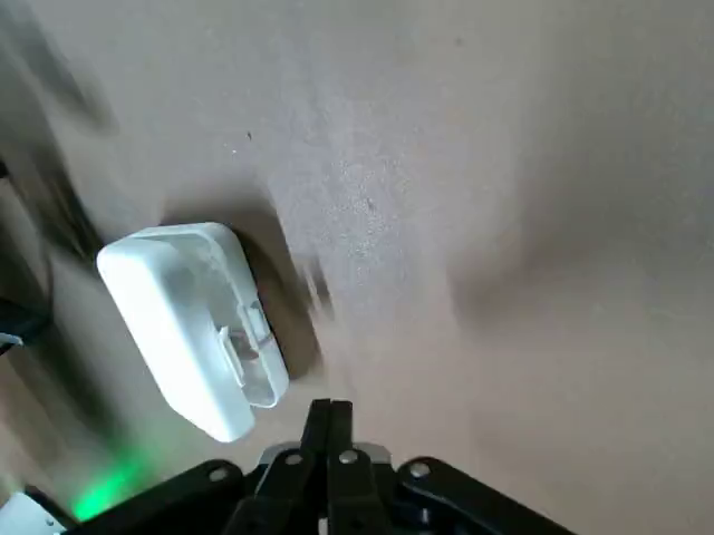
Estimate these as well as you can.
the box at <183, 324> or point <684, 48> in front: point <684, 48>
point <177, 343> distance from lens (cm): 20.8
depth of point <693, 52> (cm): 11.2
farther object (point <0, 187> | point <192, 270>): point <0, 187>
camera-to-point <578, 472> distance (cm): 19.2
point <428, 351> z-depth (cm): 19.8
